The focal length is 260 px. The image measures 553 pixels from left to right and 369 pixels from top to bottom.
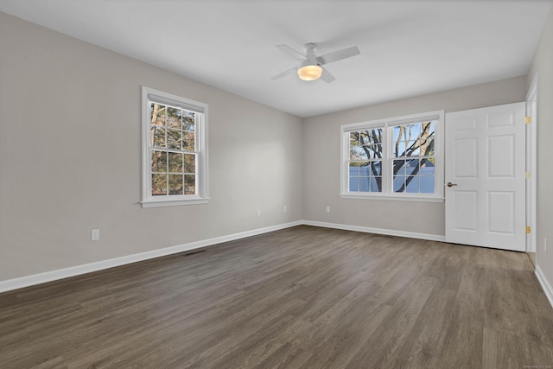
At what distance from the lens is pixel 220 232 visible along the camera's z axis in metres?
4.65

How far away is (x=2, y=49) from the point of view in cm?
258

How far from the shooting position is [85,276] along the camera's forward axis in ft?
9.67

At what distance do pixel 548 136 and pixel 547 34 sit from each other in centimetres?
102

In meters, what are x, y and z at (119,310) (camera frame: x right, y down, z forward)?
(-1.30, 1.04, 2.19)

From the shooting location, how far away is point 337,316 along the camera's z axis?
209cm

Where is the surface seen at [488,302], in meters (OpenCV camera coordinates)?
(1.87, 1.04, 2.33)

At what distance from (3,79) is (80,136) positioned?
2.58ft

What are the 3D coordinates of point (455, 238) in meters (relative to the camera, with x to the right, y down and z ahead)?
(3.00, 0.91, 4.42)

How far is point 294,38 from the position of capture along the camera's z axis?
3018mm

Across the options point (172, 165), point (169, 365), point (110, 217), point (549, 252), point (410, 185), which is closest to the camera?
point (169, 365)

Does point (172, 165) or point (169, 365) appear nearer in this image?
point (169, 365)

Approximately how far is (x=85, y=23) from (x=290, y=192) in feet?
15.1

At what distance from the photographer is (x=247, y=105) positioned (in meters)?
5.19

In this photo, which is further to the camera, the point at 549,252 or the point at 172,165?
the point at 172,165

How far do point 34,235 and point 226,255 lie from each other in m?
2.15

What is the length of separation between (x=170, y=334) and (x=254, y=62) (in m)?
3.28

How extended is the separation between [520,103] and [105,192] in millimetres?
5845

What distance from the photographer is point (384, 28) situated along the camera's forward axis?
2.82 m

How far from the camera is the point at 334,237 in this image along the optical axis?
16.6ft

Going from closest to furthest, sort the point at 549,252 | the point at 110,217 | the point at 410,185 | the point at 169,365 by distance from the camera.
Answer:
the point at 169,365 < the point at 549,252 < the point at 110,217 < the point at 410,185

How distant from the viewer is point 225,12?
2566mm

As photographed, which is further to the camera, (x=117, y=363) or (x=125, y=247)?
(x=125, y=247)
